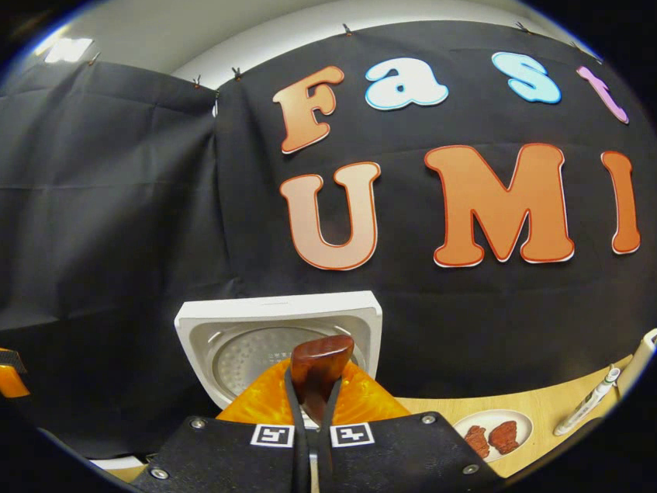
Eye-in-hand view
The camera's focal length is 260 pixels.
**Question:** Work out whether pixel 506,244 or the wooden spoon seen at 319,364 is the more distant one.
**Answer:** Pixel 506,244

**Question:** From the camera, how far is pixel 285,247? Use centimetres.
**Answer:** Approximately 78.8 cm

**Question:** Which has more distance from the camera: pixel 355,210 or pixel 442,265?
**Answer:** Pixel 355,210

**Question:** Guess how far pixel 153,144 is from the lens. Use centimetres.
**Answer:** Approximately 64.6 cm

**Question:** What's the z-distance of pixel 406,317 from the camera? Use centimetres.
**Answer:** Approximately 61.5 cm

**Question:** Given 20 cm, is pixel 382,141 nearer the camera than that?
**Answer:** Nope

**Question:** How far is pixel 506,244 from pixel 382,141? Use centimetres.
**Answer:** Approximately 43.5 cm

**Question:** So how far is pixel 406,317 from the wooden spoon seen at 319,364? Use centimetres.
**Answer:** Approximately 57.2 cm

